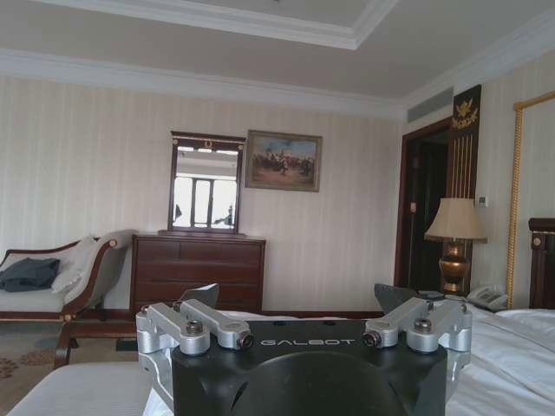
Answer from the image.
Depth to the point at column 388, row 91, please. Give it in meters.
about 3.614 meters
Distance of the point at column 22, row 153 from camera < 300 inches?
yes
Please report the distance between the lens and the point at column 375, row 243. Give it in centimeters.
about 382.6 centimeters
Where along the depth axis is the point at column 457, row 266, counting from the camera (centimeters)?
about 253.0 centimeters
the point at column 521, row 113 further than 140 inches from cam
no
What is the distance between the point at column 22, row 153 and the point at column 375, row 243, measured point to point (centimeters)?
about 364.1 centimeters
